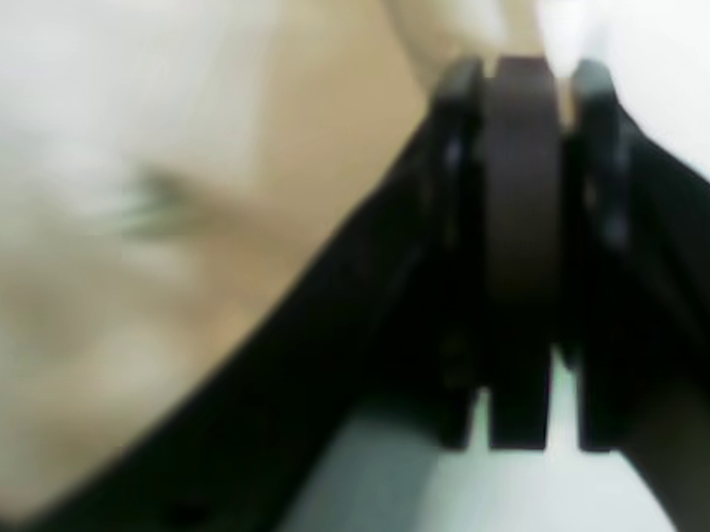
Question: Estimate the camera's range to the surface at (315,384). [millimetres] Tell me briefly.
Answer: Relative to the camera, the surface at (315,384) sits at a depth of 73 millimetres.

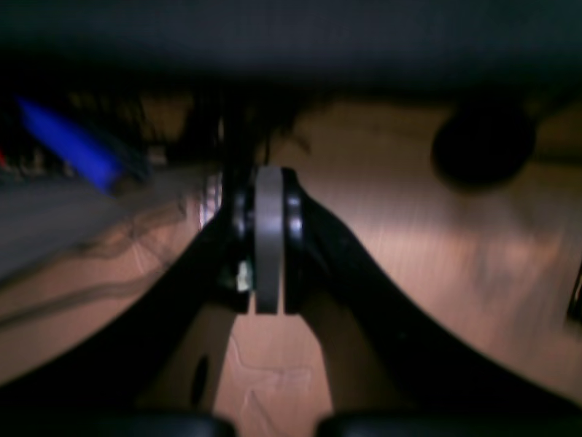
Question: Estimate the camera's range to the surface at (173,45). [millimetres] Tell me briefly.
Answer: Relative to the camera, the surface at (173,45) sits at a depth of 133 millimetres.

